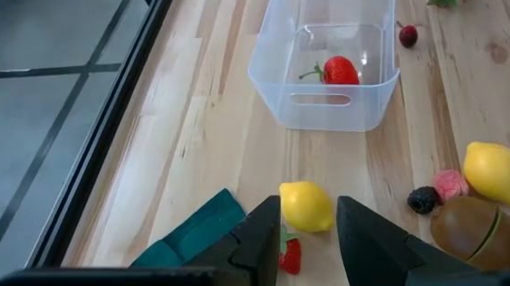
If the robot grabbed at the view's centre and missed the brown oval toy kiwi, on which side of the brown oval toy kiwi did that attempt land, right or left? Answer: left
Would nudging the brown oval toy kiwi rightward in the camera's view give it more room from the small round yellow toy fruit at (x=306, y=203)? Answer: yes
